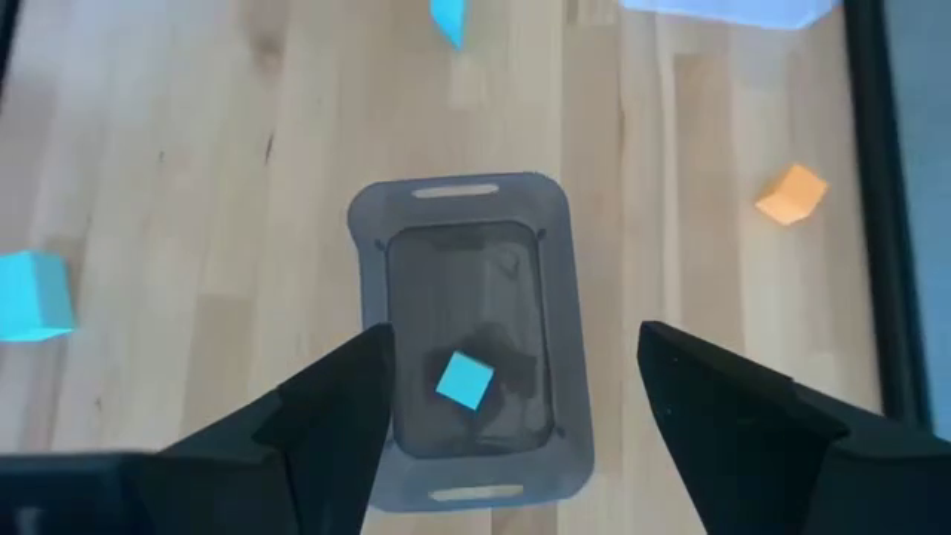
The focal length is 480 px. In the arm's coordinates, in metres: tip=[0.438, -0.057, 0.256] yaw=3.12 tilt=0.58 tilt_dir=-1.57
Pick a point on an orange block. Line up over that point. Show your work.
Orange block: at (788, 202)
Where the gripper would land: (494, 364)
Offset right in the image ≈ 0.222 m
Offset up in the image ≈ 0.118 m
Image right, in the arm's axes = (cos(yaw), sin(yaw)) = (cos(3.12), sin(3.12)) = (-1.000, 0.022)
Image up, in the arm's axes = (-sin(yaw), cos(yaw)) = (-0.022, -1.000)
Move = offset right × image right + offset up × image up = 0.222 × (-1.000, 0.022) + 0.118 × (-0.022, -1.000) = (-0.225, -0.113) m
Goal = tip + move = (0.438, -0.057) + (-0.225, -0.113) = (0.213, -0.170) m
Distance to move = √((-0.225)² + (-0.113)²) = 0.252 m
Lined up before moving (within 0.02 m)? 0.252 ≥ 0.02, so no
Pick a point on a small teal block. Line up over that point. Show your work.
Small teal block: at (34, 283)
Where the gripper would land: (494, 364)
Offset right in the image ≈ -0.342 m
Offset up in the image ≈ 0.058 m
Image right, in the arm's axes = (cos(yaw), sin(yaw)) = (cos(3.12), sin(3.12)) = (-1.000, 0.022)
Image up, in the arm's axes = (-sin(yaw), cos(yaw)) = (-0.022, -1.000)
Move = offset right × image right + offset up × image up = -0.342 × (-1.000, 0.022) + 0.058 × (-0.022, -1.000) = (0.341, -0.066) m
Goal = tip + move = (0.438, -0.057) + (0.341, -0.066) = (0.779, -0.123) m
Distance to move = √(0.341² + (-0.066)²) = 0.347 m
Lined up before moving (within 0.02 m)? 0.347 ≥ 0.02, so no
